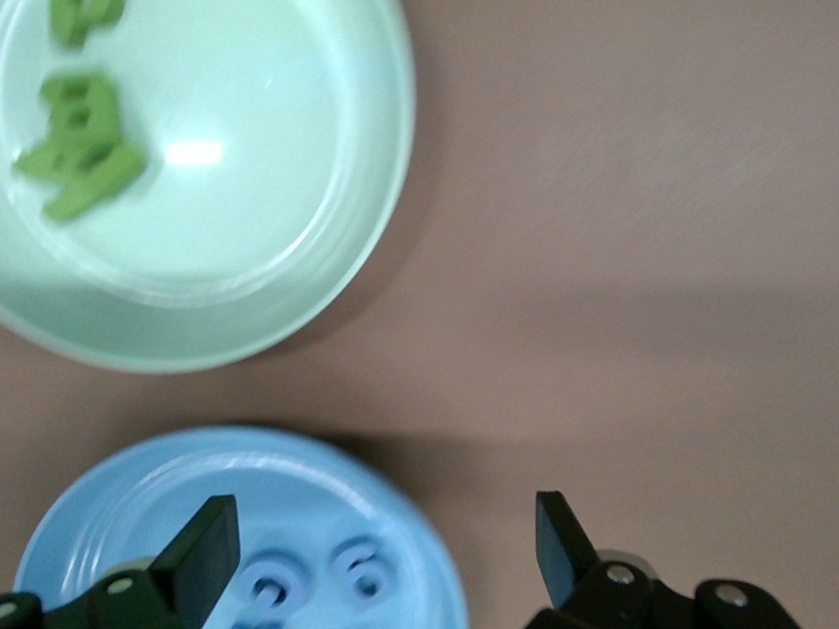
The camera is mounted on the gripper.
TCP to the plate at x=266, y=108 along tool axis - 2.4 in
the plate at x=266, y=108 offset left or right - left 2.1 in
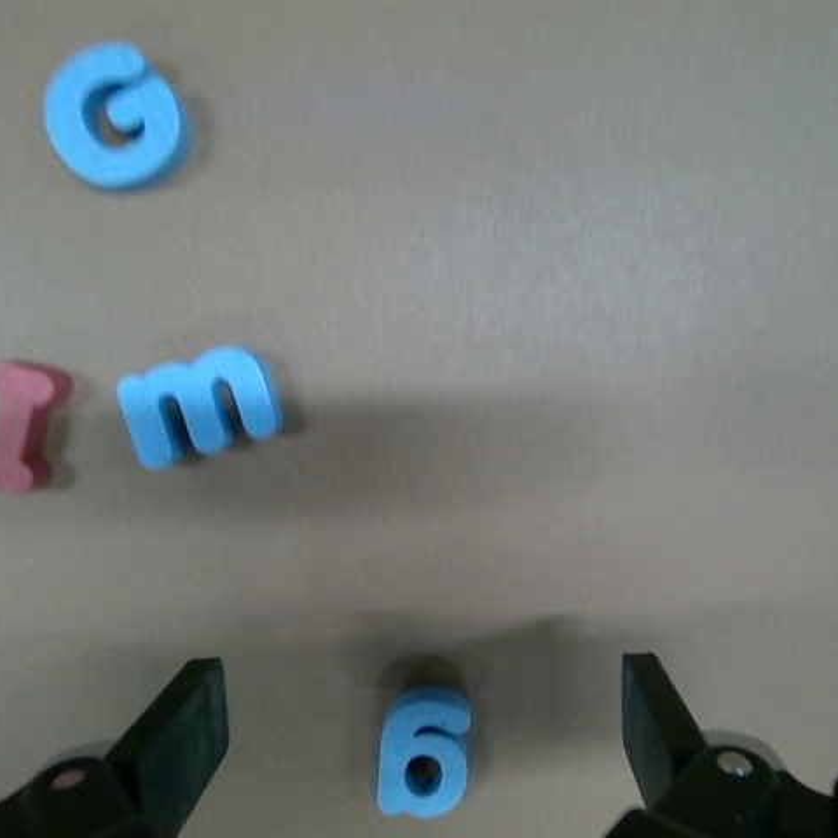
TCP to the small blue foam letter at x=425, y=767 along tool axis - 0.5 in
